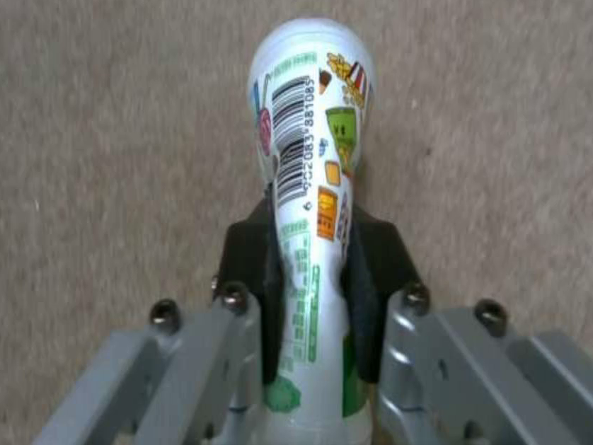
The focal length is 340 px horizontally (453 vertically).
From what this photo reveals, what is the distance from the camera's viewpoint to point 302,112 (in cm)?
11.3

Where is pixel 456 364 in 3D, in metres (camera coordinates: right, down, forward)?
(0.032, 0.021, 0.070)

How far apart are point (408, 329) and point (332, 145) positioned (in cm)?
4.9

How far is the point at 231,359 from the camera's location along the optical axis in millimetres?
77

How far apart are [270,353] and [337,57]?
0.07 m

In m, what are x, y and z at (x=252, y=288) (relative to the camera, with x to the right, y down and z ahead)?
(-0.011, 0.013, 0.091)

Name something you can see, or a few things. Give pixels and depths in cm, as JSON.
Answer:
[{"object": "small plastic bottle", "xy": [308, 187], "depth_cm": 10.9}]

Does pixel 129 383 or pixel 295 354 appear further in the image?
pixel 295 354

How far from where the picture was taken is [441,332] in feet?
0.25

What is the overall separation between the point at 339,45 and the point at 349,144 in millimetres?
25

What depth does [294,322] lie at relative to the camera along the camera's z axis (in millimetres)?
102

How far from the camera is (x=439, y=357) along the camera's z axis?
2.97 inches

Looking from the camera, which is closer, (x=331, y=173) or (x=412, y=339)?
(x=412, y=339)

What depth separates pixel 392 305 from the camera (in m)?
0.09

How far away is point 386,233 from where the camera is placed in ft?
0.35

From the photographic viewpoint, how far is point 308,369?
0.329 ft

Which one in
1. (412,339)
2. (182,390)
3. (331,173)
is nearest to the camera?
(182,390)
